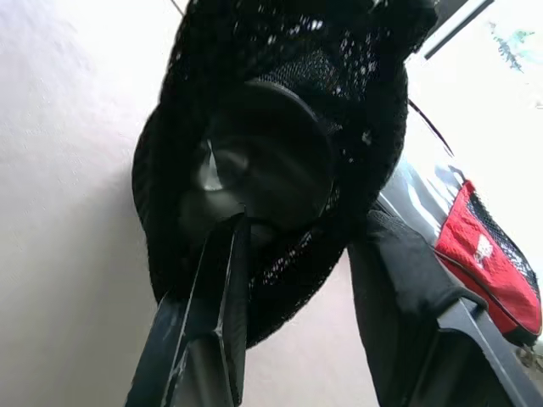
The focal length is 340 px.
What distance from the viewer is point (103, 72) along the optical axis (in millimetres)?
190

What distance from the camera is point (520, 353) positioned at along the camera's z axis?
0.287 m

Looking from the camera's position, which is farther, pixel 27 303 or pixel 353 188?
pixel 27 303

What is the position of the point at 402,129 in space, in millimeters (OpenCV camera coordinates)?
(33, -18, 83)

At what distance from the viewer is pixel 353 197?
0.287ft

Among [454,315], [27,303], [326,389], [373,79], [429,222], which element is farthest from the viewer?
[429,222]

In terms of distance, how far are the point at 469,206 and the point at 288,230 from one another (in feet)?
0.947

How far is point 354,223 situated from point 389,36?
0.045 metres

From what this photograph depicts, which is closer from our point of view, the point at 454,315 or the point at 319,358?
the point at 454,315

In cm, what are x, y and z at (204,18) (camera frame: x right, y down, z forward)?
(-1.4, -3.9, 7.0)

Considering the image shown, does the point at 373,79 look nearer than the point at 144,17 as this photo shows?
Yes

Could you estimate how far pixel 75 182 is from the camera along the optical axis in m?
0.154

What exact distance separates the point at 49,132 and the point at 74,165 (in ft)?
0.066

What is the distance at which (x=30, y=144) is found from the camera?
0.493ft

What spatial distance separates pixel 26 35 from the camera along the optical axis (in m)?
0.173

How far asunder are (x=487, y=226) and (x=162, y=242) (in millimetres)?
328

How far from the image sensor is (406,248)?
0.069 m

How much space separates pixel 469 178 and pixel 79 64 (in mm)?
374

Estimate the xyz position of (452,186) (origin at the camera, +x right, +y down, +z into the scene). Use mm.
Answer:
(180, -17, 328)

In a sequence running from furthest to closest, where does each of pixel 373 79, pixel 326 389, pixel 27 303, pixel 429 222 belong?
pixel 429 222
pixel 326 389
pixel 27 303
pixel 373 79

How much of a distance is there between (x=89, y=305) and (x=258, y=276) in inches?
3.26

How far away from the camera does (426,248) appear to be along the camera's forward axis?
6.8 cm

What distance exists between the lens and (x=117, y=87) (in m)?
0.191
